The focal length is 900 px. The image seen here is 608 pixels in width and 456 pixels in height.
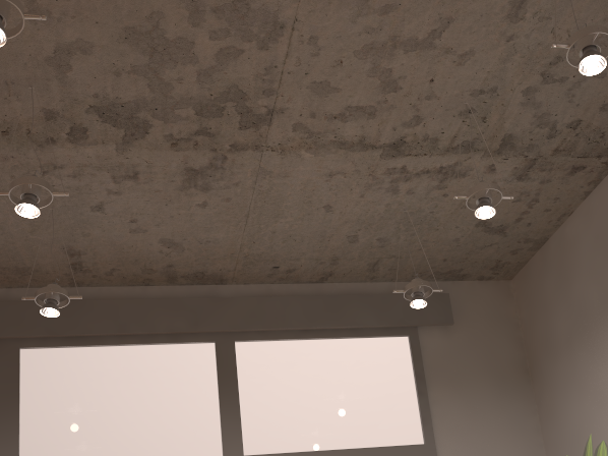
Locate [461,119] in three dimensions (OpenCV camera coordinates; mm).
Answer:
(607, -414, 3508)

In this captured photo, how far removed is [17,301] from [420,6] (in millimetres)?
2497

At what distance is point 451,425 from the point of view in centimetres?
450

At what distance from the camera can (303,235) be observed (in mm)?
4250

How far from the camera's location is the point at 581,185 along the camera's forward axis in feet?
13.4

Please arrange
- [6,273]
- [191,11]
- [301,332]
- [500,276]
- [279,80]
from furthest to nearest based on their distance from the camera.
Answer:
[500,276] > [301,332] > [6,273] > [279,80] > [191,11]

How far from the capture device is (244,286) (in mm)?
4671

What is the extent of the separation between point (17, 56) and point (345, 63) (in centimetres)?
105

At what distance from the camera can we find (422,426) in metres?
4.47

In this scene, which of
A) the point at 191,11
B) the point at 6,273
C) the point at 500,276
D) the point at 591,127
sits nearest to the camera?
the point at 191,11

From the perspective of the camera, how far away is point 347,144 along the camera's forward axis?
3586 mm

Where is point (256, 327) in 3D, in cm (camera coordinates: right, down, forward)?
(-24, 50, 453)

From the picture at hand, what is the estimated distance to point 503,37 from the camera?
10.1 feet

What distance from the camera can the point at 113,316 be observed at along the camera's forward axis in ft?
14.5

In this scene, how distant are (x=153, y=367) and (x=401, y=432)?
4.18 feet

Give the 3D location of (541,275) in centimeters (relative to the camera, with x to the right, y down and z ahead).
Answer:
(123, 24, 462)

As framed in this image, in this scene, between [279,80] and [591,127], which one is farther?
[591,127]

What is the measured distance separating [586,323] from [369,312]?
1.12 m

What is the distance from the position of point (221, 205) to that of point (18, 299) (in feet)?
4.04

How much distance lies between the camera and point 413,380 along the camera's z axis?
4579 mm

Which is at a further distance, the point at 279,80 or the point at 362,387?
the point at 362,387

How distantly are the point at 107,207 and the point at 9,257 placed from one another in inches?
25.1

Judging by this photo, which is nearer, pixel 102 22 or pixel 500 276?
pixel 102 22
